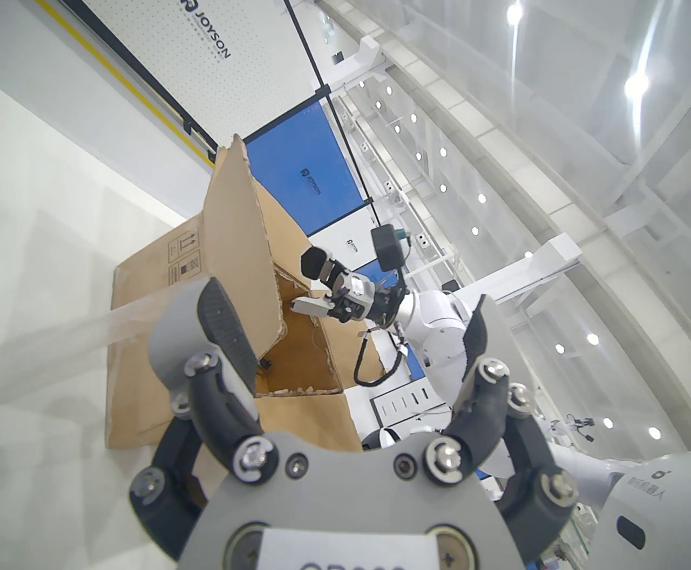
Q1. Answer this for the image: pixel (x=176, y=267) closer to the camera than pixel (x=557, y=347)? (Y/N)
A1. Y

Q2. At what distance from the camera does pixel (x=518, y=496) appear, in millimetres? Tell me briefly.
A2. About 64 mm.

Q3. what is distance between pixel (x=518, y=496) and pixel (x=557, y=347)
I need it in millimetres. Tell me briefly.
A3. It's about 8105 mm.

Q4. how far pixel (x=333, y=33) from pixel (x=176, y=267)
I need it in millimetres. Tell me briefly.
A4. Approximately 9913 mm.

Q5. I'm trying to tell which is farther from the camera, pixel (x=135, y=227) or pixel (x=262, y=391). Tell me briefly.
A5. Pixel (x=262, y=391) lies farther out.

